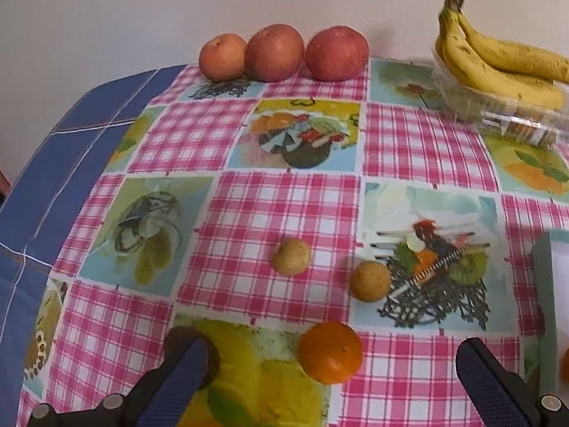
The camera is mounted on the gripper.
Determine the physical width of the orange at pixel (330, 348). I need it in centimetres. Leave out the unit.

3.5

What's the depth of the orange at pixel (330, 348) in this frame? I need it in centimetres. Leave out the unit.

15.1

